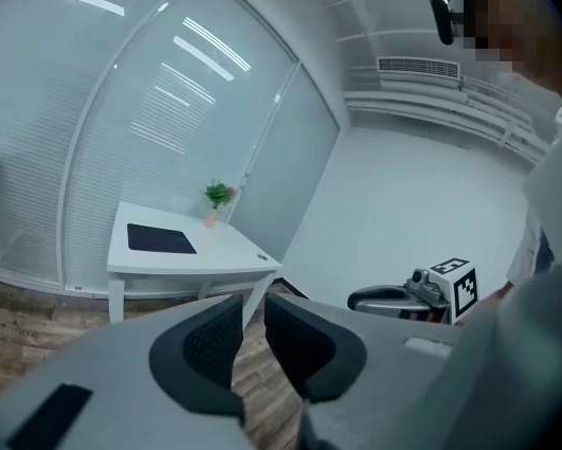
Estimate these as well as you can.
**Question:** Camera-to-point at (399, 181) range? In feet, please. A rough figure will do.
**Answer:** 6

**Question:** How far is the point at (306, 78) from me, looking through this camera? In feet, please. A rough figure will do.
**Answer:** 4

**Question:** How far does the camera sit from the point at (250, 92)? In feet, please. A rough figure will do.
**Answer:** 3

